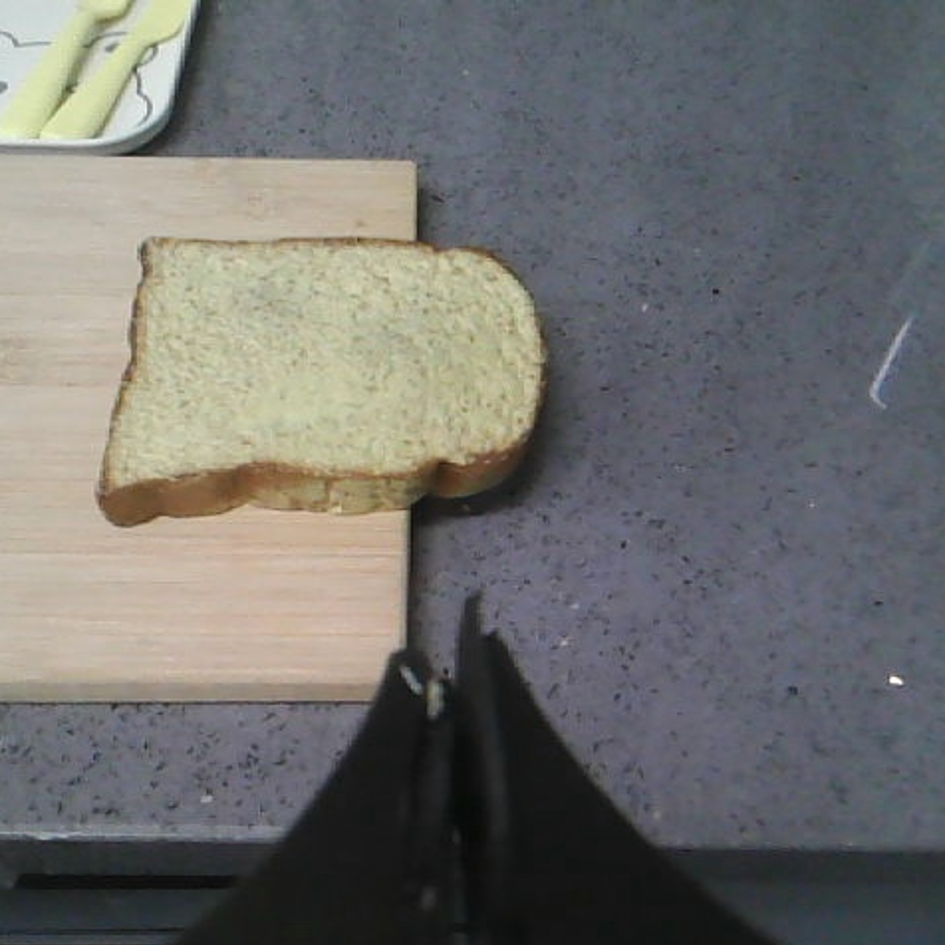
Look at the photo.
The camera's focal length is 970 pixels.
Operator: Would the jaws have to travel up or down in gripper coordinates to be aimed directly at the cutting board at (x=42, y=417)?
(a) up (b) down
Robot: b
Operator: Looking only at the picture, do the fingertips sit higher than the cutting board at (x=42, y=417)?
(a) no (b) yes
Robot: a
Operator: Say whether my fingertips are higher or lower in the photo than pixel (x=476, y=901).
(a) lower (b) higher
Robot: b
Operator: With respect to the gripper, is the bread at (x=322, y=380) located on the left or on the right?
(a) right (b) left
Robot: b
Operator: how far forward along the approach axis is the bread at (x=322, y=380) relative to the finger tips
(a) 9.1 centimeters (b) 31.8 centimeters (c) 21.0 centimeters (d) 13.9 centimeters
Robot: c
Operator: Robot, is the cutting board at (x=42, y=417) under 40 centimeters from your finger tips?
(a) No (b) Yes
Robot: b
